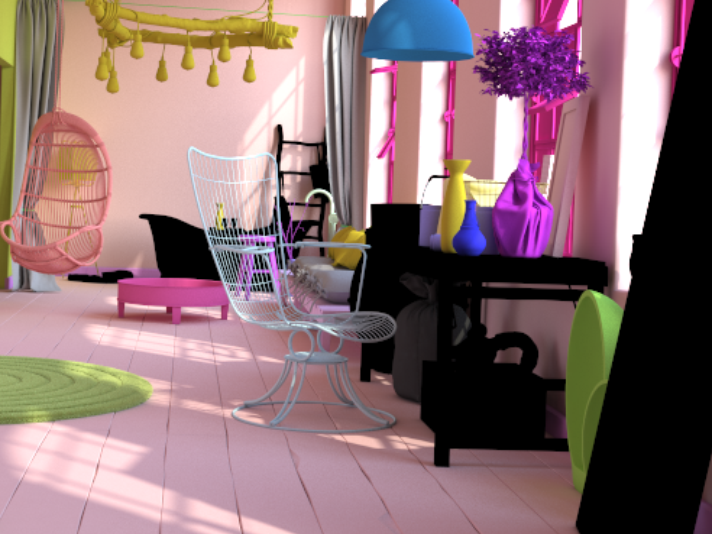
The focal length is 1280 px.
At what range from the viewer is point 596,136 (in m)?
5.37

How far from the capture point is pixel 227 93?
1400cm

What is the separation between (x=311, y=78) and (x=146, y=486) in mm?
10064

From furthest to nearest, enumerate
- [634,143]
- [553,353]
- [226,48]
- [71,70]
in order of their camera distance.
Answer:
[71,70] → [226,48] → [553,353] → [634,143]

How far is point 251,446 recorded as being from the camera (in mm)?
5244

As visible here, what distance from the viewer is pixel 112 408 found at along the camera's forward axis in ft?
19.1

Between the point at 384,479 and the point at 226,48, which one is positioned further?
the point at 226,48

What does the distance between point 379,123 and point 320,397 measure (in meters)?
5.80

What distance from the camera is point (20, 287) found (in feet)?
39.0

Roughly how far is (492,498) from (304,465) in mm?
771

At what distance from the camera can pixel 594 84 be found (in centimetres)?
542

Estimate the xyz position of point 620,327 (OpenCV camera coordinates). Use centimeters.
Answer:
(84, 19, 420)

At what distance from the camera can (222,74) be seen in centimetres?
1398

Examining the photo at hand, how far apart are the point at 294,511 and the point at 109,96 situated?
10.3 metres

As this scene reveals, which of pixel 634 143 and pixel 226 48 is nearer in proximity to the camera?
pixel 634 143

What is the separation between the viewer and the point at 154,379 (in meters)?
6.87

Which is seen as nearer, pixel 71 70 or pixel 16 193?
pixel 16 193

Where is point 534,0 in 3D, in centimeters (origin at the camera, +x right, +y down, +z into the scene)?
(98, -147, 711)

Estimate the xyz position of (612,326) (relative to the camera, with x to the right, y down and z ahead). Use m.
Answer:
(0.88, 0.20, 4.54)

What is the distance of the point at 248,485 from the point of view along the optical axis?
4.57 meters

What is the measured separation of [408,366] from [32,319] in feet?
13.3

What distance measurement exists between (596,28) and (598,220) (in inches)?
31.7

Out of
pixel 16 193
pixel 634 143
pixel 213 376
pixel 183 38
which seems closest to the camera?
pixel 634 143
